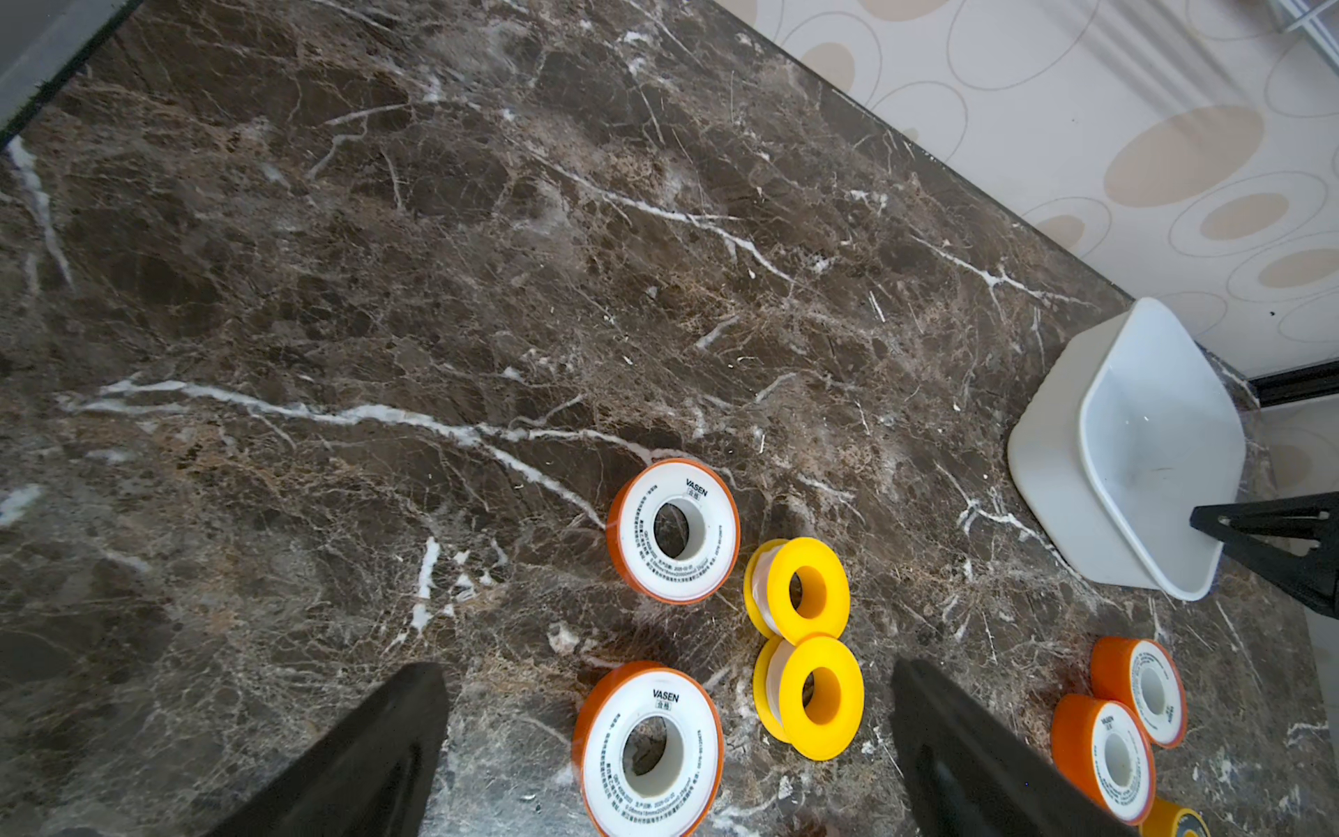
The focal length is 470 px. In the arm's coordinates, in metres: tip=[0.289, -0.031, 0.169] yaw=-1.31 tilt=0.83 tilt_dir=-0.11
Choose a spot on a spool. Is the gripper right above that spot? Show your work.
Spool: at (657, 803)
Where the gripper would land: (546, 615)
Gap right in the picture ≈ 0.053 m
Gap up in the picture ≈ -0.078 m
Picture right, in the arm's axes = (cos(yaw), sin(yaw)) = (cos(-1.31), sin(-1.31)) = (0.258, -0.966)
Picture up, in the arm's axes = (-sin(yaw), cos(yaw)) = (0.966, 0.258)
Move = gap right × picture right + gap up × picture up = 0.053 × (0.258, -0.966) + (-0.078) × (0.966, 0.258) = (-0.062, -0.071) m
Goal = tip + move = (0.289, -0.031) + (-0.062, -0.071) = (0.227, -0.102) m
Distance to move = √((-0.062)² + (-0.071)²) = 0.094 m
Lined up (within 0.02 m)? 0.094 ≥ 0.02, so no
